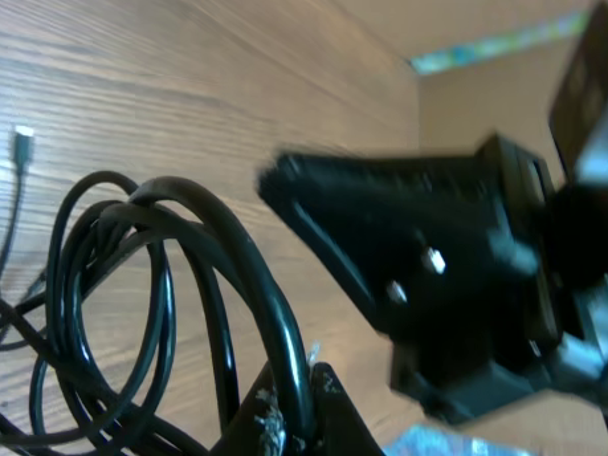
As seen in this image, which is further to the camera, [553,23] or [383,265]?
[553,23]

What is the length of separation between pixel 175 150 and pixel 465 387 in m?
0.414

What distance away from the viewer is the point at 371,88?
833 mm

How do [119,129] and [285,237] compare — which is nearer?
[119,129]

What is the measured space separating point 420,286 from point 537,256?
3.8cm

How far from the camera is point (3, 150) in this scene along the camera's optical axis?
1.144 ft

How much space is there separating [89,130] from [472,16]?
713mm

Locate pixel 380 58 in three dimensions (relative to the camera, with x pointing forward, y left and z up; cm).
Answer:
(86.8, -15.5, 34.1)

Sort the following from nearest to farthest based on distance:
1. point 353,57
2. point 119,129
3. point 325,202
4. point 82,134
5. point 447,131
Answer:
point 325,202 < point 82,134 < point 119,129 < point 353,57 < point 447,131

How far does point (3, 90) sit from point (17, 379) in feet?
0.776

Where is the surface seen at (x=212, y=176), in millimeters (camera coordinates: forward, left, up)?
(518, 110, 61)

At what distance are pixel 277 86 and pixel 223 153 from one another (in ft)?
0.498

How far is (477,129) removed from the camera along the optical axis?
3.041 ft

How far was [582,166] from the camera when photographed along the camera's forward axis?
0.119 m

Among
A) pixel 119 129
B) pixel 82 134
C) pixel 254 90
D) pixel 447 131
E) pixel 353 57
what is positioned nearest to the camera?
pixel 82 134

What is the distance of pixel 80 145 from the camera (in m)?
0.397

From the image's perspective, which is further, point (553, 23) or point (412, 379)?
point (553, 23)

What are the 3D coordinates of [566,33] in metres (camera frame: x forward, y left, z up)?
(0.834, -0.514, 0.381)

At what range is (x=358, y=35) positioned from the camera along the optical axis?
805mm

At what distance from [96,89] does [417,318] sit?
38.7cm

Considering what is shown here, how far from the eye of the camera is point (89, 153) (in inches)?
15.88

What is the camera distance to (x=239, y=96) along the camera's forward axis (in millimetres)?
558

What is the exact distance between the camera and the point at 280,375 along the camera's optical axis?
0.075 meters
